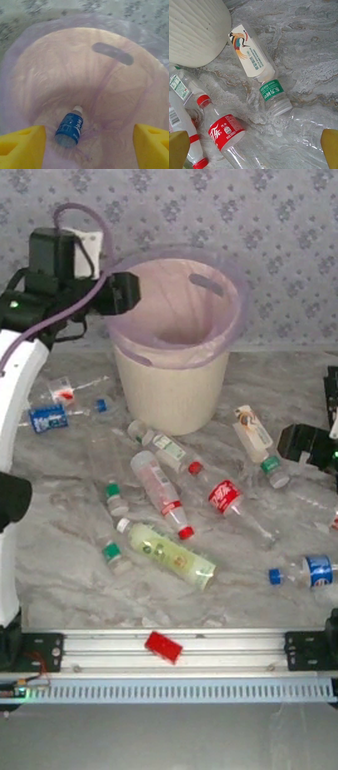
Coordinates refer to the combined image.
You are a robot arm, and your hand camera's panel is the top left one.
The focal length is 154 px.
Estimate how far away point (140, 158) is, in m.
0.081
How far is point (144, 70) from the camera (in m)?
0.294
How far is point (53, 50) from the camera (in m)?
0.259
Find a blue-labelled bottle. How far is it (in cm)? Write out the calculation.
Position in the image: (70, 129)
Opposite edges: (62, 146), (81, 108)
Size in the image = sqrt((81 - 62)^2 + (146 - 108)^2) = 42 px
Actual size: about 11.7 cm
Depth = focal length * actual size / size in the image = 154 * 11.7 / 42 = 42.9 cm
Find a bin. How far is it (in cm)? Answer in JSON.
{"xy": [34, 82], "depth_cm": 26.5}
